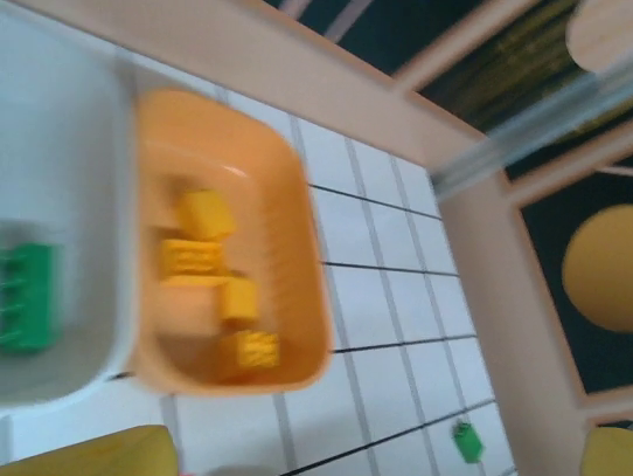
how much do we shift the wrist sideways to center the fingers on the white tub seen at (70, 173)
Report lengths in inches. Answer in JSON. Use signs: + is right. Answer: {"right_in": -8.8}
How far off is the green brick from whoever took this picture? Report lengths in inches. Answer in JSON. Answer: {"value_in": 10.4}
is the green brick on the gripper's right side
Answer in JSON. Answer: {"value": false}
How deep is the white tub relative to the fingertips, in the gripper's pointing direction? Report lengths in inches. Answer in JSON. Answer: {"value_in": 10.4}
